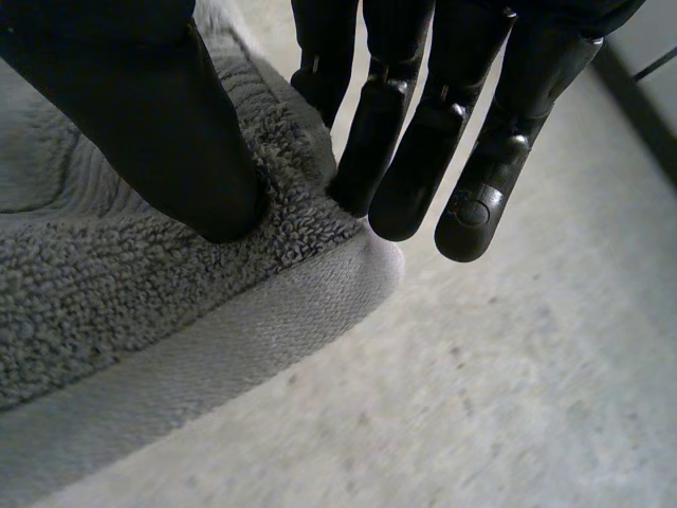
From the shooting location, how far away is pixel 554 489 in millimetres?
623

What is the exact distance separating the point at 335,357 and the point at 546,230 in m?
0.542

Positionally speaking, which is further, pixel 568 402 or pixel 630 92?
pixel 630 92

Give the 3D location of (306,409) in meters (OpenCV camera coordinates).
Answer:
(-0.035, 0.195, 0.511)

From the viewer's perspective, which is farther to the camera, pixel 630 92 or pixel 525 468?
pixel 630 92

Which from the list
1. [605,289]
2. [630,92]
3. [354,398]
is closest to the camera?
[354,398]

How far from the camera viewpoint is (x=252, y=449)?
0.470 metres

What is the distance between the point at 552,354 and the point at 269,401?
20.04 inches

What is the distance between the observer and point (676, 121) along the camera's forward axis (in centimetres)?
107.7

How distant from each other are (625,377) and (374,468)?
1.848ft

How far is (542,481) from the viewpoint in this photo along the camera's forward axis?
61.9cm

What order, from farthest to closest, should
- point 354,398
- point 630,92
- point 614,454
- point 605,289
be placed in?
1. point 630,92
2. point 605,289
3. point 614,454
4. point 354,398

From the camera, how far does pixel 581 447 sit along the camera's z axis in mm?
672

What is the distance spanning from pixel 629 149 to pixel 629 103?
0.499 ft

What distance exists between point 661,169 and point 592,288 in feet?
1.821

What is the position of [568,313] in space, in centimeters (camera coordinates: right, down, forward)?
(43.7, 11.8, 77.5)

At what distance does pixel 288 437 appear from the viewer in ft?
1.610

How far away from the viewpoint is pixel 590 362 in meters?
0.754

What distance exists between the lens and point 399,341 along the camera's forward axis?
60.1 cm

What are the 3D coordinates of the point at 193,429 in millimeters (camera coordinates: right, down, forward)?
(-155, 196, 454)

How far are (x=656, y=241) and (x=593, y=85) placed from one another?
457mm

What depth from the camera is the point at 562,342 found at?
29.14 inches
